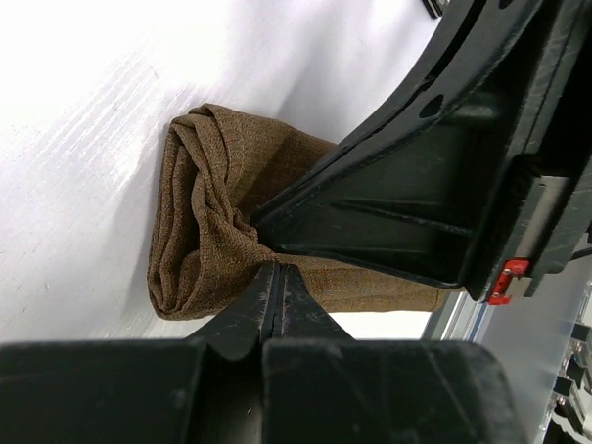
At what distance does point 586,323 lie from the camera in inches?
29.92

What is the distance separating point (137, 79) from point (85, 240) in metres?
0.062

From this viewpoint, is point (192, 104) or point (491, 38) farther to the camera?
point (192, 104)

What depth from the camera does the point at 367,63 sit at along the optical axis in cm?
22.7

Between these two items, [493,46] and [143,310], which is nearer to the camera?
[493,46]

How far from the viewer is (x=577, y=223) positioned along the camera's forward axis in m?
0.113

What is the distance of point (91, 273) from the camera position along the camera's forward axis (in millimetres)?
141

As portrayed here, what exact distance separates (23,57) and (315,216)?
10.7 centimetres

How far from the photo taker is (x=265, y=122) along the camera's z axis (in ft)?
0.538

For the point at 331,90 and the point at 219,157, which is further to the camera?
the point at 331,90

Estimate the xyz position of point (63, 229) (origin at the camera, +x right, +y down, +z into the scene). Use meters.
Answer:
(-0.081, 0.003, 0.133)

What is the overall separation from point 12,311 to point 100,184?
5.1cm

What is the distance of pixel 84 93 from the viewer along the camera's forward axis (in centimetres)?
13.1

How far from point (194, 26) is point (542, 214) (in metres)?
0.143

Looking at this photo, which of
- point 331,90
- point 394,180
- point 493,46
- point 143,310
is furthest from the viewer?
point 331,90

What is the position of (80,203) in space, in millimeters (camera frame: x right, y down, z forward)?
(-77, -6, 136)

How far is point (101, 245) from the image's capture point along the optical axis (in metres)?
0.142

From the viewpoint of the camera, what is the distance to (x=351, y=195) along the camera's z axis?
13.6 cm

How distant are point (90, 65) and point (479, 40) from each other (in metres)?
0.125

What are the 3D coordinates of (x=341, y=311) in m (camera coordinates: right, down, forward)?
(0.026, 0.050, 0.213)

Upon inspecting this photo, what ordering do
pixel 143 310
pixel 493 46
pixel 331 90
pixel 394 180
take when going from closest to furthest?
pixel 493 46
pixel 394 180
pixel 143 310
pixel 331 90

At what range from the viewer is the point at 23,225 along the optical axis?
0.125 meters
